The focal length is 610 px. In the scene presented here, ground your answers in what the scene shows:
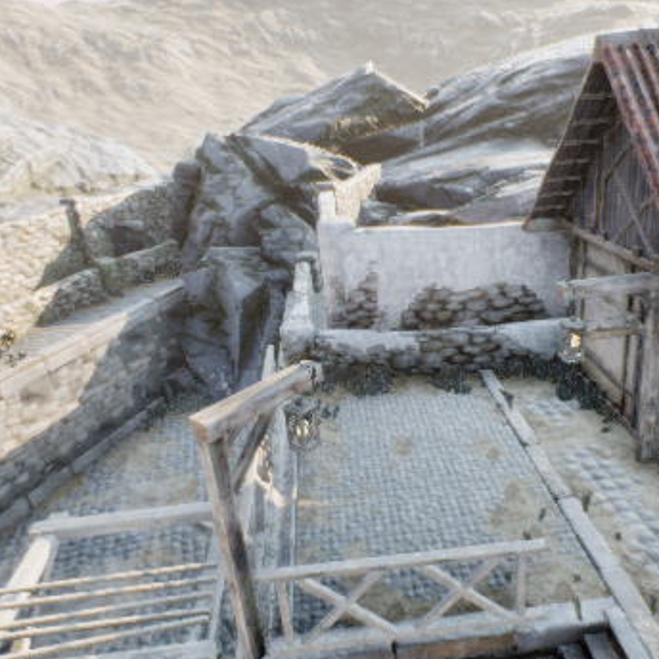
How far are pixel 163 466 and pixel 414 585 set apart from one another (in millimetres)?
10982

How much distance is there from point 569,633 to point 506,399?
15.9 ft

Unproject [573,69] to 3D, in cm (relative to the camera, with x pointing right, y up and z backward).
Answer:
(967, 1024, -2374)

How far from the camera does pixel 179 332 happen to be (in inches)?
812

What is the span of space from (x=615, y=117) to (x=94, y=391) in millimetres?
14837

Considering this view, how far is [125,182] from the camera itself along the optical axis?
93.7 feet

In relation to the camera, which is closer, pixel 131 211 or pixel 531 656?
pixel 531 656

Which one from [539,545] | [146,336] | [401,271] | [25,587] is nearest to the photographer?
[539,545]

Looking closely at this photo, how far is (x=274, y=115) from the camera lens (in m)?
29.6

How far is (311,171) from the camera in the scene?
21.6m

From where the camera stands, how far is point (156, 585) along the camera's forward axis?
27.2 ft

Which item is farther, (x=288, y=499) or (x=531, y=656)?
(x=288, y=499)

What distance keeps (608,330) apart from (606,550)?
315cm

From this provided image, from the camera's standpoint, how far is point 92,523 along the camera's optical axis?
9737 mm

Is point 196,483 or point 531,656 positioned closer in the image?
point 531,656

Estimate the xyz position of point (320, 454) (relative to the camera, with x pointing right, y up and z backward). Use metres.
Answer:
(-0.12, -2.14, -10.44)

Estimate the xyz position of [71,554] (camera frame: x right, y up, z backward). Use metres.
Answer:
(-5.68, -5.00, -13.93)

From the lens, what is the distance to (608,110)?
8.77 meters

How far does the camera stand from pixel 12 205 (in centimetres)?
2404

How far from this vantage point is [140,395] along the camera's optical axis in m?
19.5

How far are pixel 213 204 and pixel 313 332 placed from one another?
1021cm

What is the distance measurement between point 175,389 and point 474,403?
474 inches

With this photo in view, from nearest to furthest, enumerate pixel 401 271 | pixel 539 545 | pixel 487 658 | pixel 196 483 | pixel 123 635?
pixel 539 545 < pixel 487 658 < pixel 123 635 < pixel 401 271 < pixel 196 483
